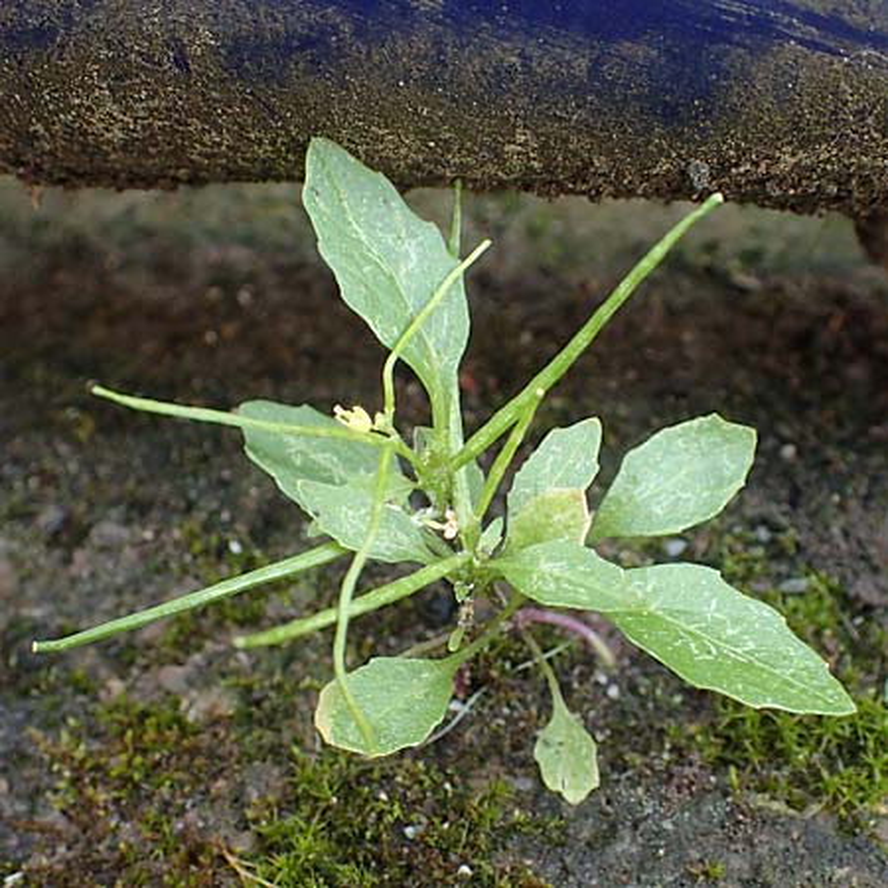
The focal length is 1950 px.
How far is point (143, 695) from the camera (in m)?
0.285
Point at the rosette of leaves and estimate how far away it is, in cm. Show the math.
Location: (462, 494)
Endpoints: (308, 210), (847, 713)
Span in the image = sqrt((847 - 308)^2 + (713 - 210)^2) = 737 px
Real span ≈ 9.2 cm
Depth = focal length * real span / span in the image = 1950 * 9.2 / 737 = 24.3 cm
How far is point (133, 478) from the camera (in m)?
0.317
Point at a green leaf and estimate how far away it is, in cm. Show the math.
Location: (687, 624)
Endpoints: (494, 561), (853, 703)
Span in the image = sqrt((853 - 494)^2 + (703 - 561)^2) = 386 px
Real span ≈ 4.6 cm
Depth = focal length * real span / span in the image = 1950 * 4.6 / 386 = 23.2 cm
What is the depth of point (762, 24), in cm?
24.7
